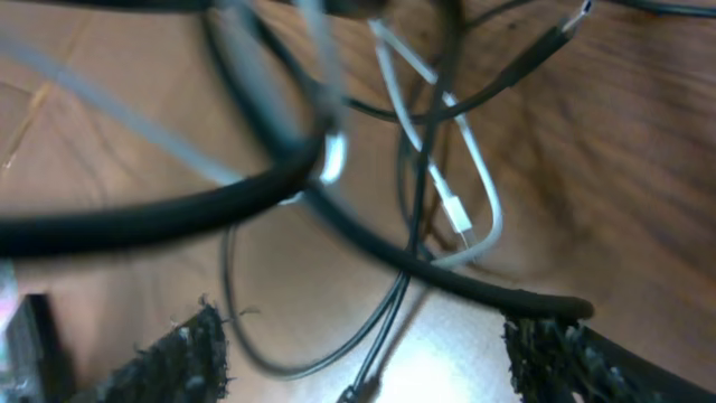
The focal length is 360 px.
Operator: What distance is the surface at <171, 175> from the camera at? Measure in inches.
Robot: The surface at <171, 175> sits about 15 inches away.
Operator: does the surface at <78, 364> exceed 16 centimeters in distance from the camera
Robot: yep
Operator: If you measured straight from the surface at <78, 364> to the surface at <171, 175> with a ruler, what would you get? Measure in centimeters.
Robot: ~22 centimeters
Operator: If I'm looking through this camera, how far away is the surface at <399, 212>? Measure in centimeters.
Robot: The surface at <399, 212> sits about 23 centimeters away.
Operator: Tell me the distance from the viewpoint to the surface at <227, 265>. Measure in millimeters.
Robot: That's 296 millimeters.
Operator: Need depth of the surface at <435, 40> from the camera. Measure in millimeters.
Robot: 244 millimeters.
